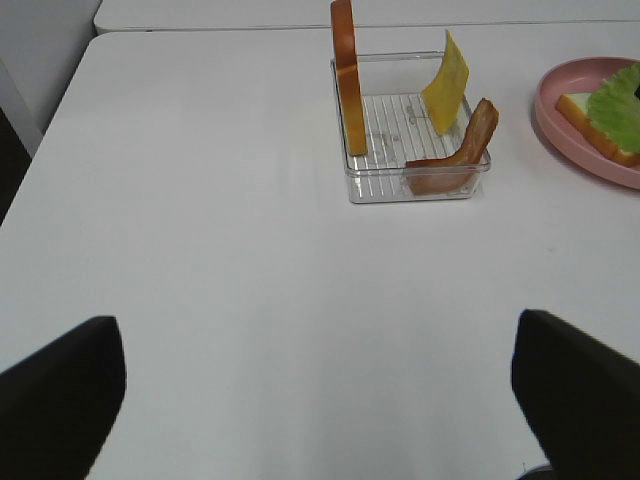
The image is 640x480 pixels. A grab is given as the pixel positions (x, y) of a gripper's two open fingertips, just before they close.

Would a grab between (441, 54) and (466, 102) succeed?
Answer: Yes

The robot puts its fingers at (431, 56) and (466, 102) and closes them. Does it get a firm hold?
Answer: Yes

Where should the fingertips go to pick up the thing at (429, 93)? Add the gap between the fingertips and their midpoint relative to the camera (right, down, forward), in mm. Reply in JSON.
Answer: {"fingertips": [[437, 55], [467, 101]], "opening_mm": 87, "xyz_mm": [144, -151, 532]}

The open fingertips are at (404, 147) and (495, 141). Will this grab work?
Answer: Yes

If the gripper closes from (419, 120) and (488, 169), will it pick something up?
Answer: No

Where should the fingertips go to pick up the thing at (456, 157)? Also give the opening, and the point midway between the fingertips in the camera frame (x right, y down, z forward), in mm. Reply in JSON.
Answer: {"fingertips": [[406, 156], [419, 198]], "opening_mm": 59, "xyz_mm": [94, -41, 486]}

